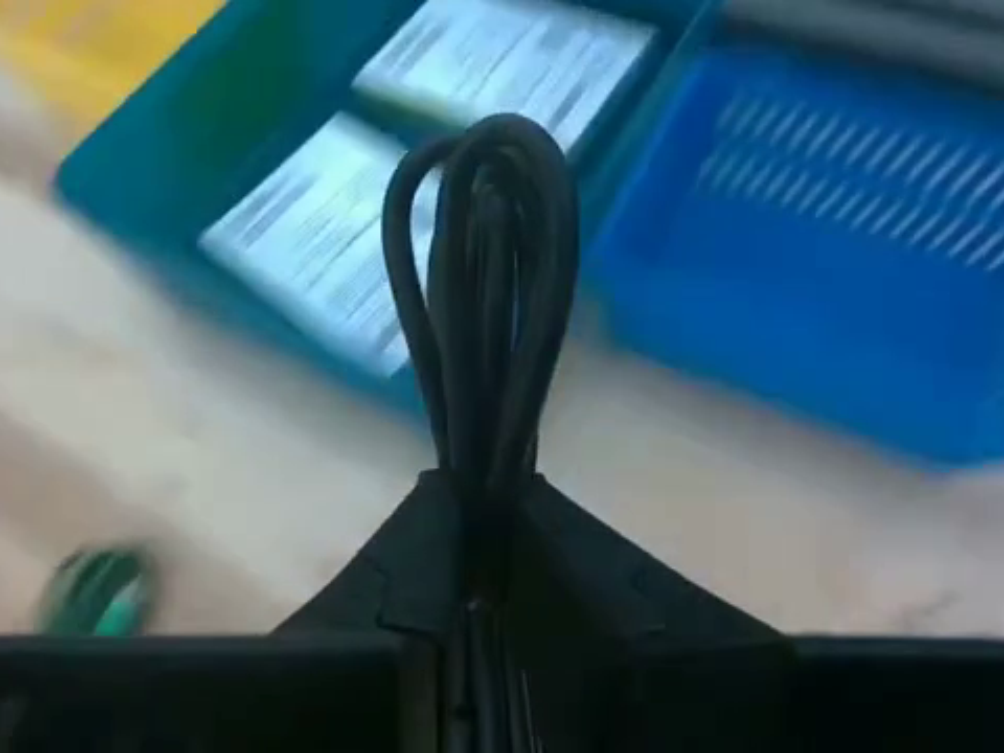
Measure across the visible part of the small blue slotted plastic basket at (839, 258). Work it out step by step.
Real size ≈ 12.7 cm
Edges: (818, 418), (909, 72)
Size in pixels = √((909 - 818)² + (418 - 72)²) = 358 px
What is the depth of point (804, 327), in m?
0.262
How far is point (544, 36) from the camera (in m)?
0.332
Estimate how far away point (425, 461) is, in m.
0.260
